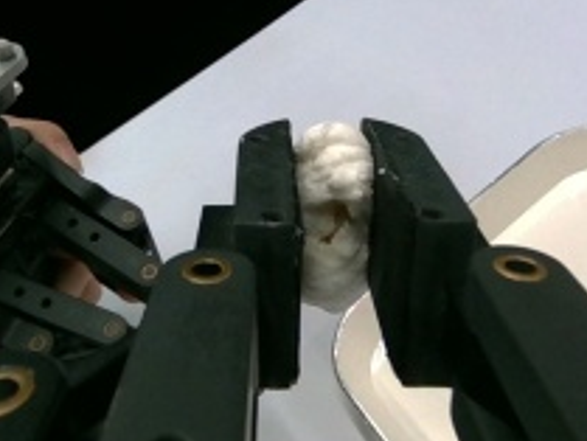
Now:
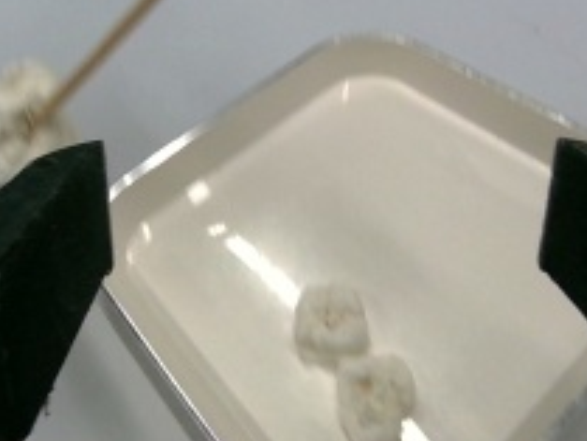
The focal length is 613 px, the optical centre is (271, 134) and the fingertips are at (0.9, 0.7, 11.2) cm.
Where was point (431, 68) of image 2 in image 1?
out of view
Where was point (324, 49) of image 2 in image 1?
[544, 148]
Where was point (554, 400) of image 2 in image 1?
out of view
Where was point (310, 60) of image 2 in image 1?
[529, 161]
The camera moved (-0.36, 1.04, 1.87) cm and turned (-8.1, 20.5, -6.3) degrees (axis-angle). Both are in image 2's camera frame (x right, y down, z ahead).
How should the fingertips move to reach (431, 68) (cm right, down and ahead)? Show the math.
In image 1: out of view, so can't triangulate
Depth by eye ≈ 24.0 cm
Right of the camera = (x − centre x) × depth ÷ focal length = (431 − 271) × 24.0 ÷ 613 = 6.3 cm
Down from the camera = (y − centre y) × depth ÷ focal length = (68 − 134) × 24.0 ÷ 613 = -2.6 cm
From the fingertips = (right, down, depth) − fingertips = (6.3, -2.6, 24.0) − (0.9, 0.7, 11.2) = (5.4, -3.3, 12.8) cm
Would closing now pinch that exact spot? no
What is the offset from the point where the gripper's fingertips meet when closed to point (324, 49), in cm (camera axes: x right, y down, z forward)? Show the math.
In image 1: (544, 148)
Lens distortion: small
Corrected for the turn = (544, 148) rotated by (8.1, -20.5, 6.3) degrees = (311, 79)
Disparity in y = 79 − 49 = 30 px
Pixels from centre = 79 − 134 = -55 px
Depth = (focal length × move down − pixels from centre × move ahead) ÷ disparity = (613 × 1.04 − (-55) × 1.87) ÷ 30 = (637.52 − (-102.85)) ÷ 30 = 740.37 ÷ 30 = 24.7 cm
Right of the camera = (x − centre x) × depth ÷ focal length = (324 − 271) × 24.7 ÷ 613 = 2.1 cm
Down from the camera = (y − centre y) × depth ÷ focal length = (49 − 134) × 24.7 ÷ 613 = -3.4 cm
From the fingertips = (right, down, depth) − fingertips = (2.1, -3.4, 24.7) − (0.9, 0.7, 11.2) = (1.2, -4.1, 13.5) cm
Would closing now pinch that exact spot? no
